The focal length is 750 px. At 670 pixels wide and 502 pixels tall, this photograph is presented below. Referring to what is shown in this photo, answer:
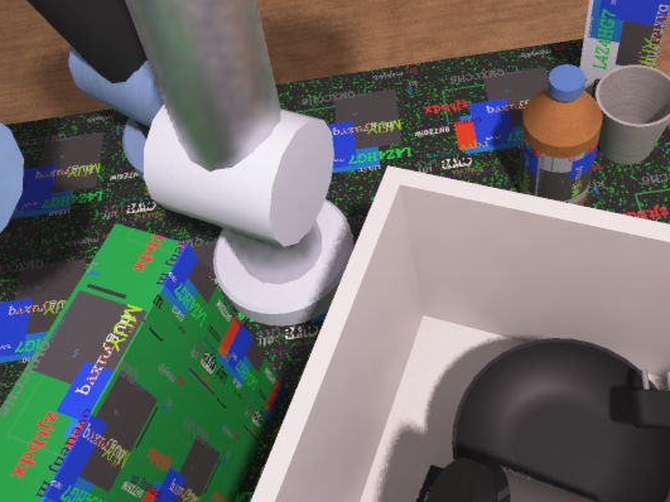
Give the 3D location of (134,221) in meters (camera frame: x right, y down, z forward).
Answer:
(-0.216, -0.032, 0.824)

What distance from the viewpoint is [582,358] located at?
1.808 ft

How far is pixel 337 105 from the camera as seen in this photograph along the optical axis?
2.813 feet

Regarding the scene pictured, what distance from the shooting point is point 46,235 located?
0.836m

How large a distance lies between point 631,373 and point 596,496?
0.090 m

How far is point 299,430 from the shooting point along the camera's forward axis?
444mm

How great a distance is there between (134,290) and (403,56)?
1570 millimetres

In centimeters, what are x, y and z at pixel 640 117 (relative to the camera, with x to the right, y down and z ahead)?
(31.9, -13.9, 75.7)

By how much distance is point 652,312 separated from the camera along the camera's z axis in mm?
543

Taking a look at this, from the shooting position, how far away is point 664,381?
63.1 cm

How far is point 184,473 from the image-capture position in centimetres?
55.2

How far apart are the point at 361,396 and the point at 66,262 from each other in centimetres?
40.9

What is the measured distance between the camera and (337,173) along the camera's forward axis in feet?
2.653

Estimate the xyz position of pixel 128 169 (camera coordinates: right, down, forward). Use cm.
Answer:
(-23.4, -9.3, 86.3)

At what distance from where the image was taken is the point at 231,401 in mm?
594
